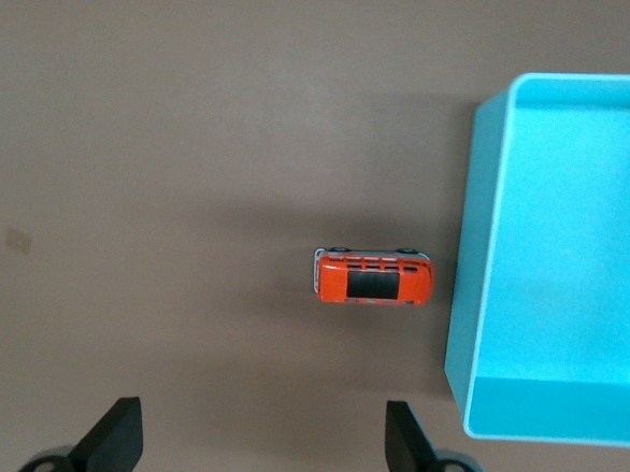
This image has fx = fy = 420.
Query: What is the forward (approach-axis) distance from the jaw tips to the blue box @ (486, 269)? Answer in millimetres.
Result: Still 181 millimetres.
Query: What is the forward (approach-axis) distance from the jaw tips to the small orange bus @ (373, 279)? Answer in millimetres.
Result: Still 229 millimetres.
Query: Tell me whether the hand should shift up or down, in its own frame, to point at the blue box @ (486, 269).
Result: For pointing at the blue box @ (486, 269), the required vertical shift in the gripper frame is up.
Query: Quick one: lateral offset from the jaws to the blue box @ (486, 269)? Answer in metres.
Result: 0.170 metres to the right to line up with the blue box @ (486, 269).
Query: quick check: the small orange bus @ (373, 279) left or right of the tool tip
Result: Right for the small orange bus @ (373, 279).
